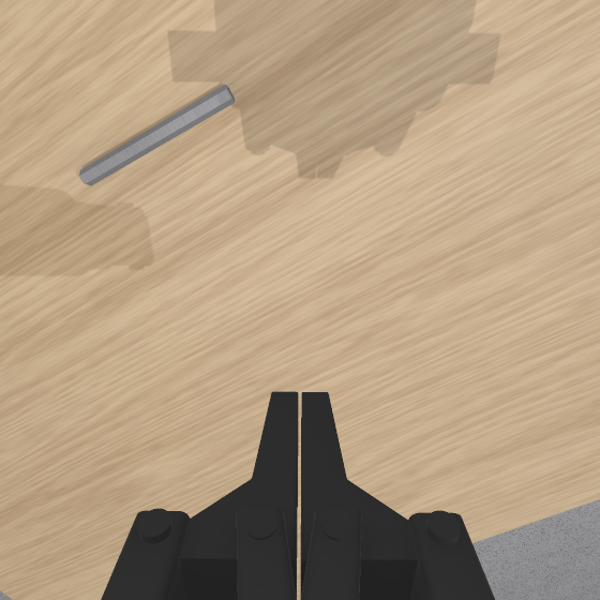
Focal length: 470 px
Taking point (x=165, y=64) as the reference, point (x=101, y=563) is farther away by 4.9 inches.
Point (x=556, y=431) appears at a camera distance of 9.3 inches.
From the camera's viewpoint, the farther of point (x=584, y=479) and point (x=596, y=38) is point (x=584, y=479).
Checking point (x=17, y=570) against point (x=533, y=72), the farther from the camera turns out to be point (x=17, y=570).
